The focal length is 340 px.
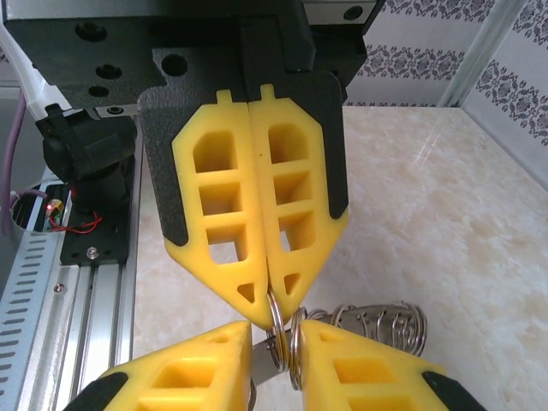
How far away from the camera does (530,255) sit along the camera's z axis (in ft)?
1.629

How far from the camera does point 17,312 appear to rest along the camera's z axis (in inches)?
13.19

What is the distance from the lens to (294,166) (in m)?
0.090

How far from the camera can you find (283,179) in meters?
0.092

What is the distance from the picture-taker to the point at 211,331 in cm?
8.2

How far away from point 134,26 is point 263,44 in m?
0.031

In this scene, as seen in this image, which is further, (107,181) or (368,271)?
(368,271)

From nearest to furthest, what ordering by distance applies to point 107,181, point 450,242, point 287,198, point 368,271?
point 287,198 < point 107,181 < point 368,271 < point 450,242

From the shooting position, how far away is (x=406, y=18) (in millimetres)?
681

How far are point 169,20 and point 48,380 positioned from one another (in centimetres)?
34.7

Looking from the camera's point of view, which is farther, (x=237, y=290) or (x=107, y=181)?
(x=107, y=181)

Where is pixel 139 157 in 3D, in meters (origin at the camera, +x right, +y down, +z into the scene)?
(-0.205, -0.080, 0.514)

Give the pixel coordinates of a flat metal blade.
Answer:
(274, 372)

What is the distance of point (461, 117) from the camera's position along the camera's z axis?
0.764 meters

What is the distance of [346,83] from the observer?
0.131m

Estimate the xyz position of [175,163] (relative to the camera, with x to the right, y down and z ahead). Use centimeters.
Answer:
(-2.4, -1.1, 8.2)

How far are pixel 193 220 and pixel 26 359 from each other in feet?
1.102

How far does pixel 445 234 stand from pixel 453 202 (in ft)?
0.268
